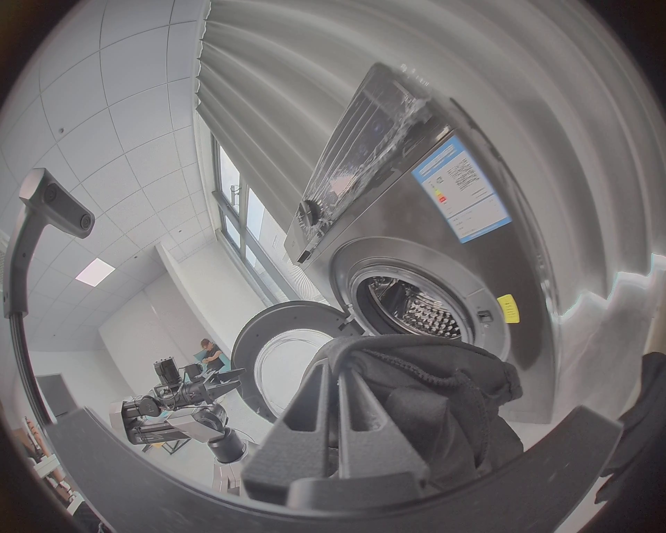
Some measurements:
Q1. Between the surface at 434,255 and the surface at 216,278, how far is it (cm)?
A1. About 410.5 cm

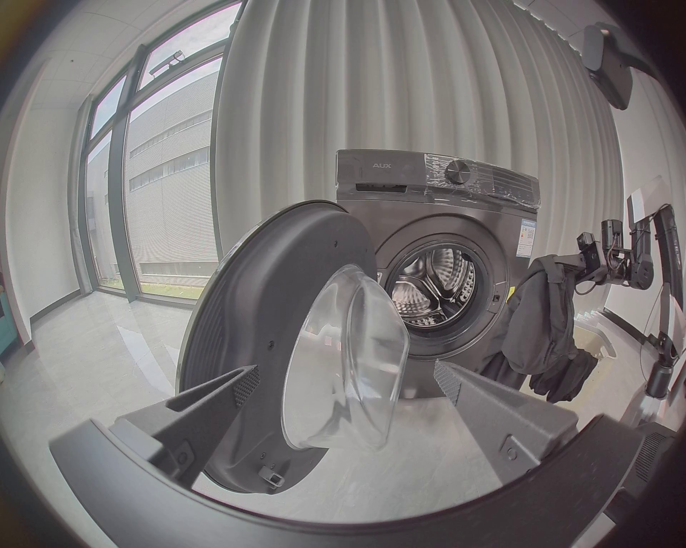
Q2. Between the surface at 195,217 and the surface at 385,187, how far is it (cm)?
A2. About 121.9 cm

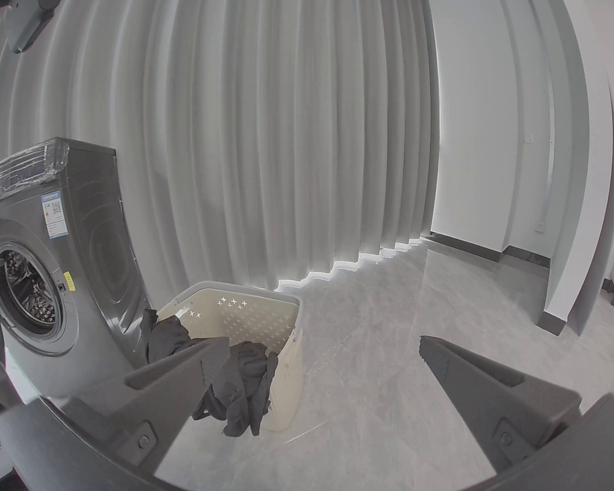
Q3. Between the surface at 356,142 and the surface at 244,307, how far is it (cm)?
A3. About 109.0 cm

